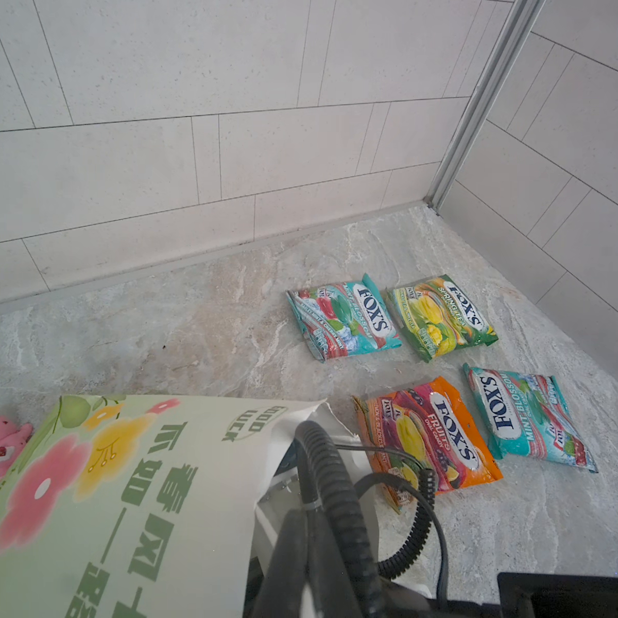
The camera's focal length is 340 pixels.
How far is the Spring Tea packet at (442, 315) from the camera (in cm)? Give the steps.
Real size ~ 12.5 cm
Opposite edges: (430, 278), (453, 349)
Size in the image = sqrt((453 - 430)**2 + (349 - 278)**2) = 75 px
Depth = focal length * real size / size in the image = 340 * 12.5 / 75 = 56.7 cm
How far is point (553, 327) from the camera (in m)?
0.614
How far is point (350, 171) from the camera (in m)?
0.659
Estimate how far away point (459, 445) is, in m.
0.430
